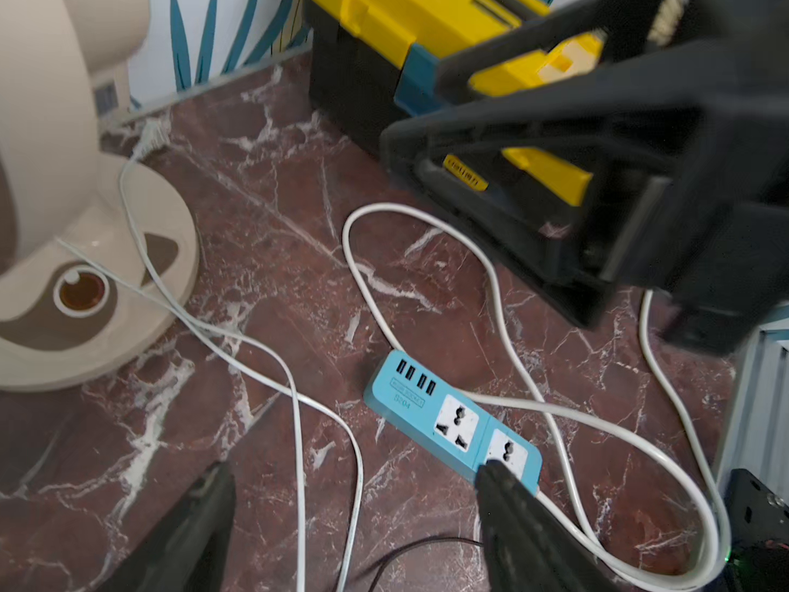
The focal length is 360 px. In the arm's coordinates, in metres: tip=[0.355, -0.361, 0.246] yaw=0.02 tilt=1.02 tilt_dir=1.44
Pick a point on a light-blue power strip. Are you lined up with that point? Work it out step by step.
Light-blue power strip: pixel (452, 424)
Spot straight below the gripper: (287, 490)
Gap right in the image ≈ 0.135 m
Gap up in the image ≈ 0.045 m
Image right, in the arm's axes = (cos(yaw), sin(yaw)) = (cos(0.02), sin(0.02)) = (1.000, 0.020)
Image up, in the arm's axes = (-sin(yaw), cos(yaw)) = (-0.020, 1.000)
Move = gap right × image right + gap up × image up = 0.135 × (1.000, 0.020) + 0.045 × (-0.020, 1.000) = (0.134, 0.048) m
New position = tip + move = (0.355, -0.361) + (0.134, 0.048) = (0.489, -0.313) m
Distance to move = √(0.134² + 0.048²) = 0.142 m
Lined up (within 0.02 m)? 0.142 ≥ 0.02, so no
